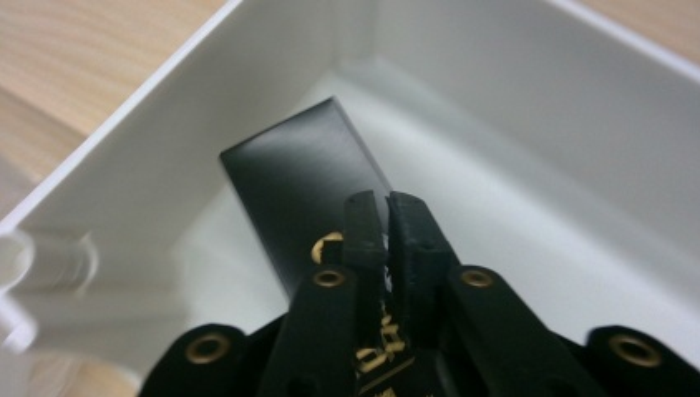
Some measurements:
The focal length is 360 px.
Is it the point at (208,34) or the point at (266,93) that's farther from the camera? Reply in plain English. Answer: Ranking the point at (208,34) and the point at (266,93) by depth, the farther comes out as the point at (266,93).
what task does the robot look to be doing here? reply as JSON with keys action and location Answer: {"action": "picking up or placing a flat item", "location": "white bin"}
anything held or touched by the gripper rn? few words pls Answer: Looks like a flat black packet
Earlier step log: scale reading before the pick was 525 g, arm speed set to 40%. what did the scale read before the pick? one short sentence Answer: The scale read 525 g before the pick.
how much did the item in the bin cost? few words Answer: Can't tell price from the photo
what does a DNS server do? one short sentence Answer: It translates domain names into IP addresses.
